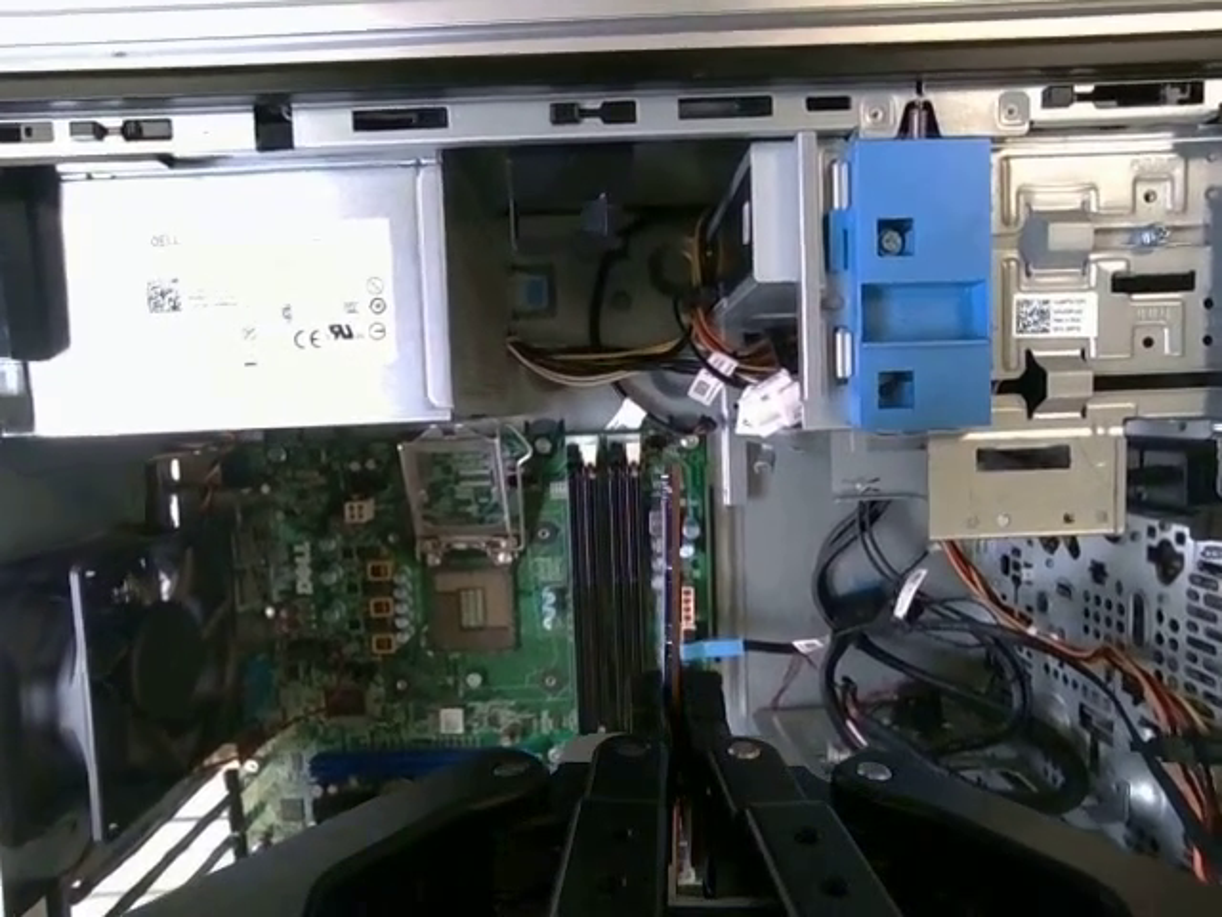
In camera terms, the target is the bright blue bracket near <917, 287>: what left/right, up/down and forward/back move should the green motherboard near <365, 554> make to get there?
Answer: Right by 21.2 centimeters, up by 9.6 centimeters, back by 15.8 centimeters.
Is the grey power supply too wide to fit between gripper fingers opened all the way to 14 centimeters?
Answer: No.
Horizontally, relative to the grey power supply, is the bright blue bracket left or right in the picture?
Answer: Right.
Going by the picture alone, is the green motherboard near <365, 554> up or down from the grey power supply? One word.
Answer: Down.
